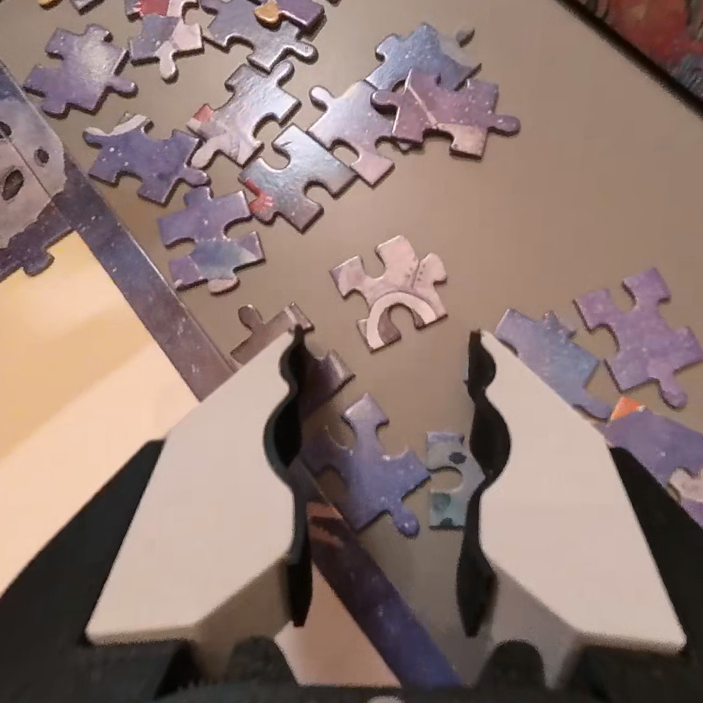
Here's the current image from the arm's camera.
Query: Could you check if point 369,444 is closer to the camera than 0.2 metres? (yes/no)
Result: yes
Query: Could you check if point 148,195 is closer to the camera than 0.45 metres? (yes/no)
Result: yes
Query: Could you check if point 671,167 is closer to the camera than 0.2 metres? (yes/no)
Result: yes
